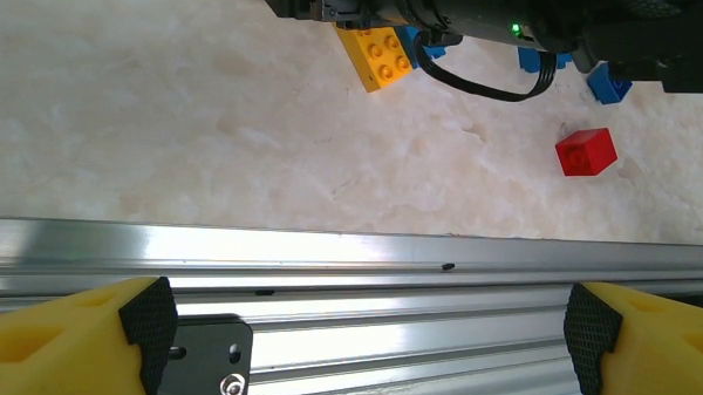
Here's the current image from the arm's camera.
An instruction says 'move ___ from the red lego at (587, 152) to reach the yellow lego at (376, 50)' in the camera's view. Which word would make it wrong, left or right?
Right.
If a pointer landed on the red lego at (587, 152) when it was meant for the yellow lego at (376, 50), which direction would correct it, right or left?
Left.
